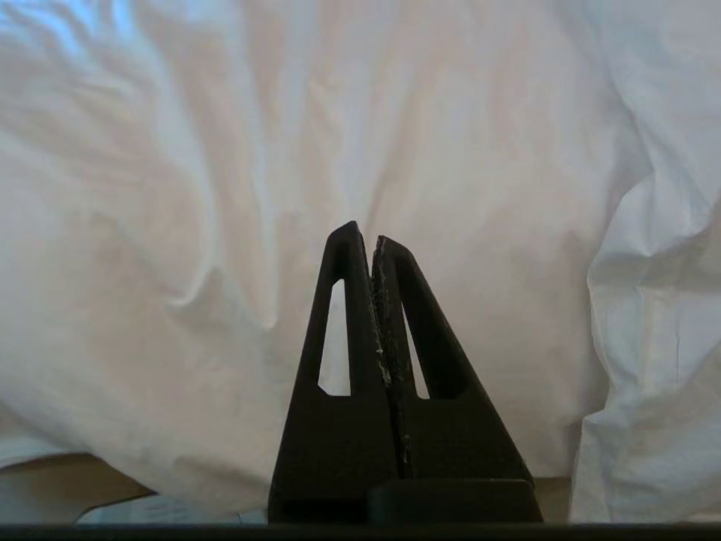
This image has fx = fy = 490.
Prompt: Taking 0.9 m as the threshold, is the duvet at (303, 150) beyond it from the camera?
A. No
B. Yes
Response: A

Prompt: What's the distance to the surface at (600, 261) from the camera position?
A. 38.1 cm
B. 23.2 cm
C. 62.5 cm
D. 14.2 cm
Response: A

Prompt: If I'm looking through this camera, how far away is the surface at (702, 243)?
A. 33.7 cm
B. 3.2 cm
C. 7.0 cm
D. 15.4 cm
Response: A

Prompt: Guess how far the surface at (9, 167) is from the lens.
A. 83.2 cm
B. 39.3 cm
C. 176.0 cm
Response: B

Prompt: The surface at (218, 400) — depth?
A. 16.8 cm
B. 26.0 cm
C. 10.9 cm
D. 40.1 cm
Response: D

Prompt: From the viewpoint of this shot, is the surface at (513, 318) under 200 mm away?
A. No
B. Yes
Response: A

